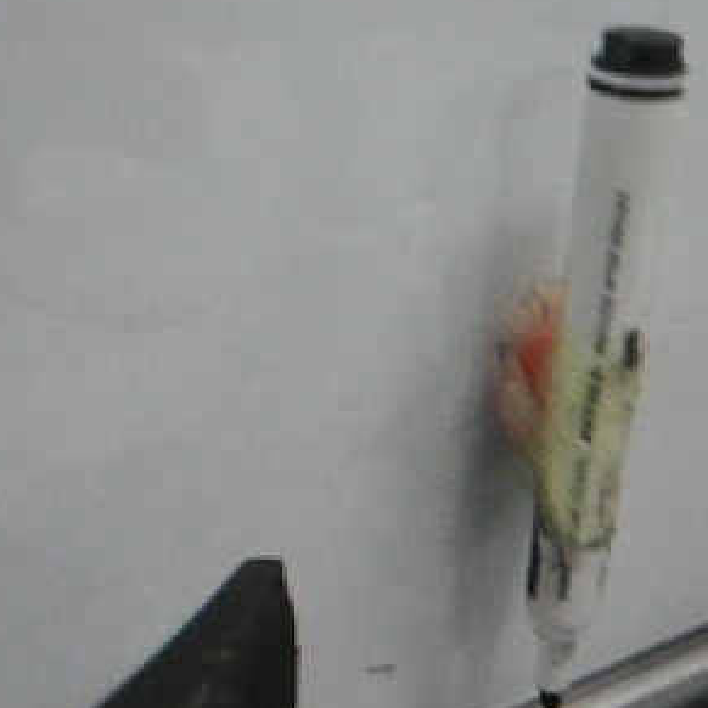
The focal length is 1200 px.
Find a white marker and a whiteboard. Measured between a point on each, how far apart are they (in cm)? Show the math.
White marker: at (636, 74), depth: about 18.1 cm
Whiteboard: at (159, 91), depth: about 17.0 cm
Offset in the image plane: about 6.9 cm
Depth offset = 18.1 - 17.0 = 1.1 cm
Distance = sqrt(offset in the image plane^2 + depth offset^2) = sqrt(6.9^2 + 1.1^2) = 7.0 cm
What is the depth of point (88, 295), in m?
0.176
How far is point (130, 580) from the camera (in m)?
0.198
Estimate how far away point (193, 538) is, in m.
0.201
